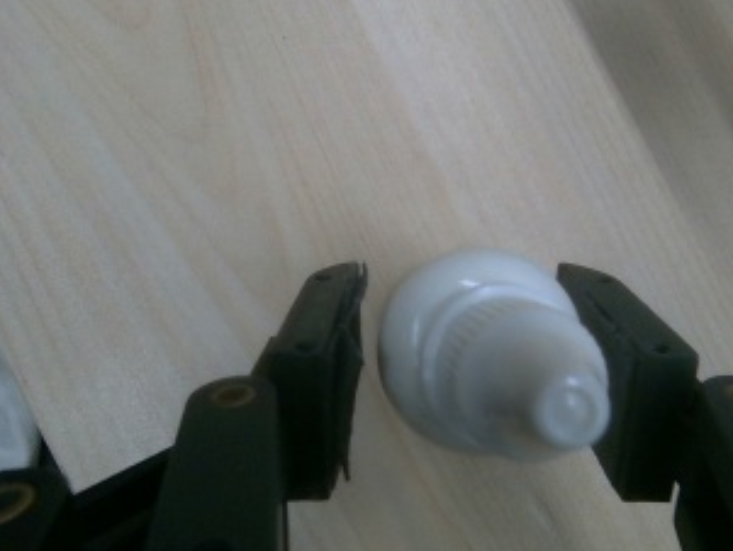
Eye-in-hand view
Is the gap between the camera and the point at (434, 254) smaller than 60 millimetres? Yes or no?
no

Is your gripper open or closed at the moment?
Open

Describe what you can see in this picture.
A white bottle with a ridged, tapered top is between the two black jaws of a gripper, above a pale wood-grain surface.

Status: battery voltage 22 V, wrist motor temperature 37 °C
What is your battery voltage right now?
22 V

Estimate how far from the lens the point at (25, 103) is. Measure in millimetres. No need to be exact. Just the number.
130

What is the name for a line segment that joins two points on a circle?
It is called a chord.

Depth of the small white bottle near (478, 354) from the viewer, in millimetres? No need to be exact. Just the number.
72

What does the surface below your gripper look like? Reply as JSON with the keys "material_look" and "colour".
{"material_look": "wood grain", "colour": "light beige"}

